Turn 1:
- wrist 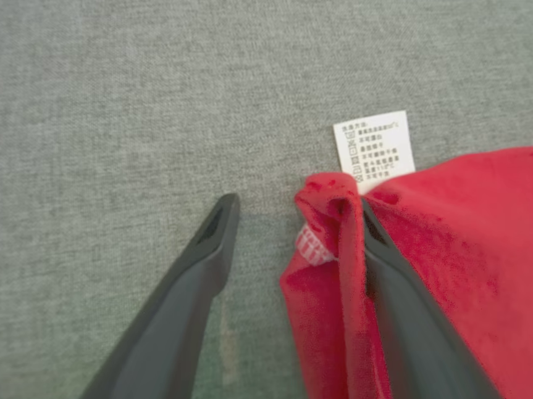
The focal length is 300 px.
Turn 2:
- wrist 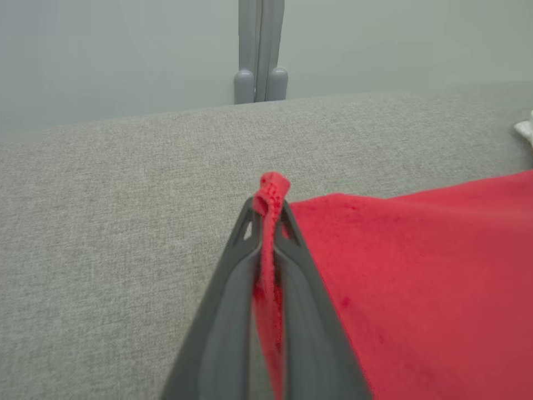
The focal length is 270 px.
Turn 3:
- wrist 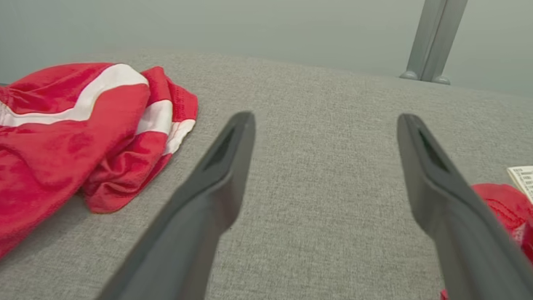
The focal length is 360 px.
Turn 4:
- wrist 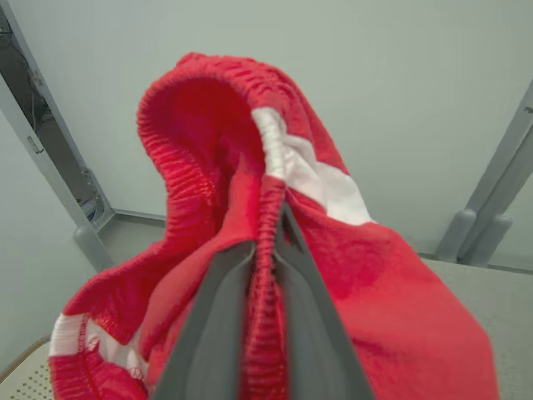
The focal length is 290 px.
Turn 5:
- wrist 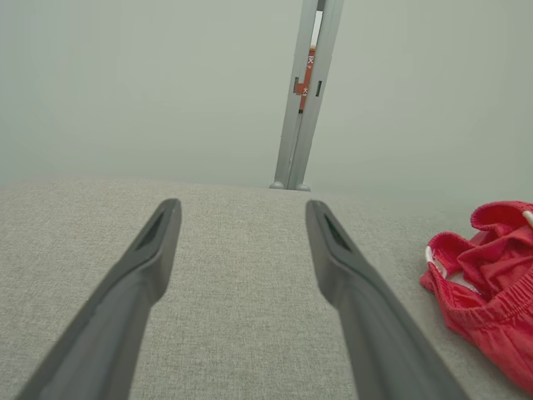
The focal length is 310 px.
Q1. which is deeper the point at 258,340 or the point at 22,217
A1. The point at 22,217 lies farther out.

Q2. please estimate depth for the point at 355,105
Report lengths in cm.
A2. 74.9 centimetres from the camera.

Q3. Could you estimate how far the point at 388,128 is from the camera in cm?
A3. Roughly 78.6 centimetres from the viewpoint.

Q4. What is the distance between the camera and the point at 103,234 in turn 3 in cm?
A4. I'd say 22.5 centimetres.

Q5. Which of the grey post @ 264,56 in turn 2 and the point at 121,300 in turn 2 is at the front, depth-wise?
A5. Should be the point at 121,300 in turn 2.

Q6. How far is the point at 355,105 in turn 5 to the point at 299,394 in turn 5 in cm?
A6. Roughly 66.9 centimetres in a straight line.

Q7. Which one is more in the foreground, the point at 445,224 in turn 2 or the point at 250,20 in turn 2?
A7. Should be the point at 445,224 in turn 2.

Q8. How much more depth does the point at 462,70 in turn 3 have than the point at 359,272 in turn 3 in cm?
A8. Depth difference is 47.2 centimetres.

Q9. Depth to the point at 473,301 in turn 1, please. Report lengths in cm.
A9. Looks like 9.2 centimetres.

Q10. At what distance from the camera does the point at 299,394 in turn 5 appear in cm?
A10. Close to 20.9 centimetres.

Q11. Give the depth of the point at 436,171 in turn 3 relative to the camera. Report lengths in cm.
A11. Roughly 7.9 centimetres.

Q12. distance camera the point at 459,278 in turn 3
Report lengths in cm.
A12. Looks like 6.5 centimetres.

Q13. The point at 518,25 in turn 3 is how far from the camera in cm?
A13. That's 59.9 centimetres.

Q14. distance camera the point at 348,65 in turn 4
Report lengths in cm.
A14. 48.5 centimetres.

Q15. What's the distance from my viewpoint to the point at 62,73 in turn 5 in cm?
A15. Maybe 62.1 centimetres.

